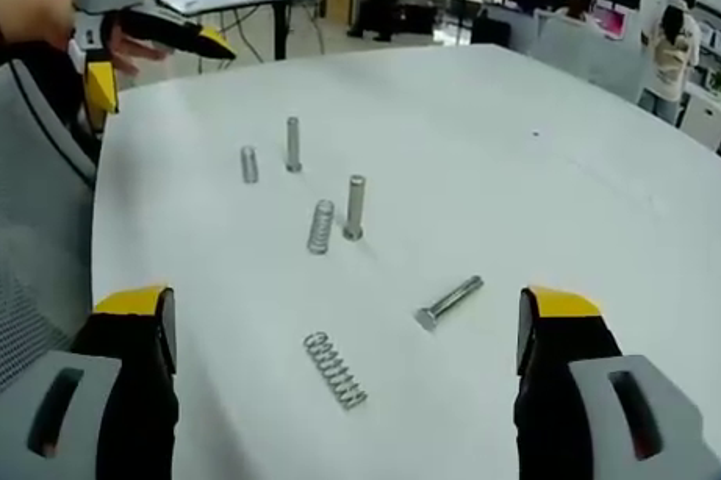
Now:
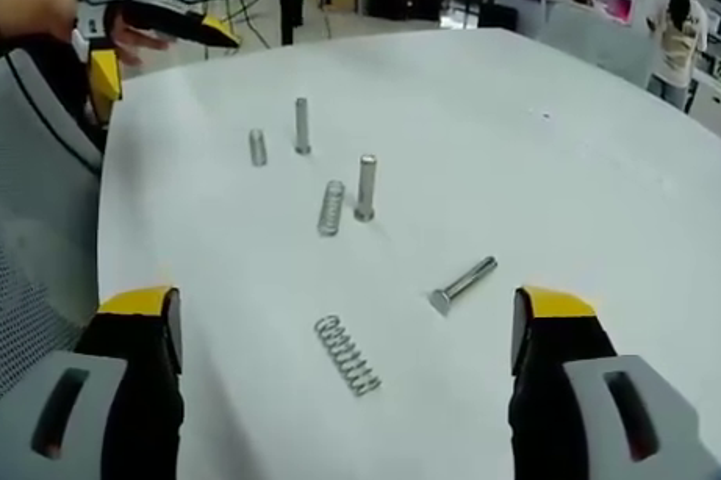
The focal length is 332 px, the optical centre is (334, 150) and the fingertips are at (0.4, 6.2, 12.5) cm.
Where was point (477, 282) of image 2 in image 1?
[464, 300]
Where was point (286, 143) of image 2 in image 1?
[278, 160]
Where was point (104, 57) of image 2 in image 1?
[100, 68]
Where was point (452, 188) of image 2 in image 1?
[441, 207]
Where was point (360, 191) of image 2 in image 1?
[349, 211]
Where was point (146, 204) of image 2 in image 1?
[139, 218]
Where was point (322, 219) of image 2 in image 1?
[312, 237]
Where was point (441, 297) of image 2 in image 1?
[427, 315]
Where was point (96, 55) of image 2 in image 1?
[92, 67]
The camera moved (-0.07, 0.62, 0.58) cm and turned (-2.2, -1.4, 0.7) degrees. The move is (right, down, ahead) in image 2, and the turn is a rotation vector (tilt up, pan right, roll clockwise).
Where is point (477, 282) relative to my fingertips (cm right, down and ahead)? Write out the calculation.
Same point in image 1: (464, 300)
Lens distortion: too large to triangulate
Estimated depth: about 20.7 cm
Right of the camera: about 10.2 cm
Down from the camera: about 9.4 cm
From the fingertips = (right, down, depth) - fingertips = (10.2, 9.4, 20.7) - (0.4, 6.2, 12.5) = (9.8, 3.2, 8.2) cm
Between the fingers? no
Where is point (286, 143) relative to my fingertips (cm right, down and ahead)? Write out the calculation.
Same point in image 1: (278, 160)
Lens distortion: small
With the camera's turn undone = (278, 160) rotated by (2.2, 1.4, -0.7) degrees = (286, 148)
Shift in y = 148 - 143 = 5 px, too small to triangulate
Estimated depth: about 36.5 cm
Right of the camera = (x - centre x) * depth / focal length = (286 - 334) * 36.5 / 332 = -5.3 cm
Down from the camera = (y - centre y) * depth / focal length = (143 - 150) * 36.5 / 332 = -0.8 cm
From the fingertips = (right, down, depth) - fingertips = (-5.3, -0.8, 36.5) - (0.4, 6.2, 12.5) = (-5.7, -7.0, 24.0) cm
Between the fingers? no
